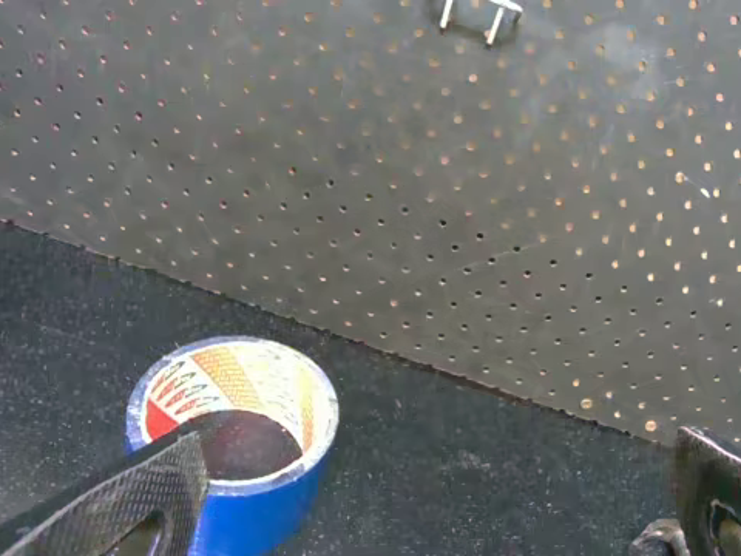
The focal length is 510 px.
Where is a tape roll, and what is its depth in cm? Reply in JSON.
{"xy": [233, 377], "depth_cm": 26.1}
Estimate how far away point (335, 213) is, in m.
0.337
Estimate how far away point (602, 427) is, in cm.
37.2
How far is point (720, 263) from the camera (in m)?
0.320
